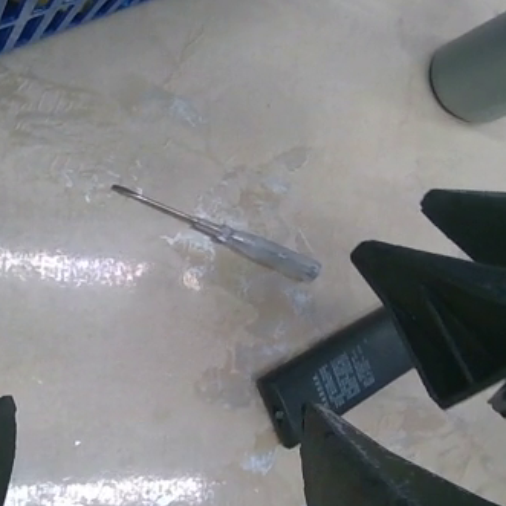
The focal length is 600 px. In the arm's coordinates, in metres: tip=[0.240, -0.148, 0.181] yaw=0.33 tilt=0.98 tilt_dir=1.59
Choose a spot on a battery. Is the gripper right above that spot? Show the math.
Battery: pixel (353, 364)
Where the gripper would land: (28, 386)
Gap right in the picture ~ 0.196 m
Gap up in the picture ~ 0.011 m
Picture right, in the arm's axes = (cos(yaw), sin(yaw)) = (cos(0.33), sin(0.33)) = (0.946, 0.324)
Picture up, in the arm's axes = (-sin(yaw), cos(yaw)) = (-0.324, 0.946)
Move = gap right * picture right + gap up * picture up = 0.196 * (0.946, 0.324) + 0.011 * (-0.324, 0.946) = (0.182, 0.074) m
New position = tip + move = (0.240, -0.148) + (0.182, 0.074) = (0.422, -0.074) m
Distance to move = sqrt(0.182**2 + 0.074**2) = 0.196 m
Lined up (within 0.02 m)? 0.196 >= 0.02, so no
